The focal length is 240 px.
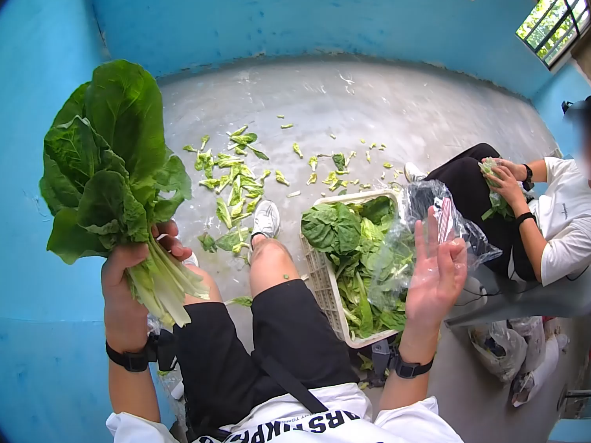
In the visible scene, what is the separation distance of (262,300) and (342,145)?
1.063 metres

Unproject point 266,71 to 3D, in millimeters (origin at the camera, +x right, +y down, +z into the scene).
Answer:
(-203, -1007, 1395)

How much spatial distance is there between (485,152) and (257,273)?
1064 millimetres

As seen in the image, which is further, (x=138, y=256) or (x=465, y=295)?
(x=465, y=295)

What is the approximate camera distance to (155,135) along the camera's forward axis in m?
0.169

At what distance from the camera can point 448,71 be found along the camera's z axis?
192.1 cm

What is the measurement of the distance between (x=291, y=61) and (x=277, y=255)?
5.101ft

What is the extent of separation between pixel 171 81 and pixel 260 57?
25.51 inches

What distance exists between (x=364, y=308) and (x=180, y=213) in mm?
863

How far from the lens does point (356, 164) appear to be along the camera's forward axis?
4.160 feet

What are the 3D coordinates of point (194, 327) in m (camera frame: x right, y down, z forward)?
(-0.205, 0.214, 0.424)

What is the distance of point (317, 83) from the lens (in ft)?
4.761

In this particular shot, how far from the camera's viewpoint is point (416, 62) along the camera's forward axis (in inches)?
70.42

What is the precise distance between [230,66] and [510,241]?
182.2cm

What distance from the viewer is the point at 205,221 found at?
1040mm

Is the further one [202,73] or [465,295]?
[202,73]

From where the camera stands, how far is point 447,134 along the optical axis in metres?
1.496

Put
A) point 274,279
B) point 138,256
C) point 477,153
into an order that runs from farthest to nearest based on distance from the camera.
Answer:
1. point 477,153
2. point 274,279
3. point 138,256

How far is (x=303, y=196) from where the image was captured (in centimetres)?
116.0

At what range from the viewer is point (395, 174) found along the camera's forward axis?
4.187 ft

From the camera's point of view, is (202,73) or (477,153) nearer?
(477,153)

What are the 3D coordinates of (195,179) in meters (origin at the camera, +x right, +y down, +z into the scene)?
(-0.488, -0.201, 1.089)

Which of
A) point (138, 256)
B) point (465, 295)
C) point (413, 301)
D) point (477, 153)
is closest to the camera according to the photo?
point (138, 256)
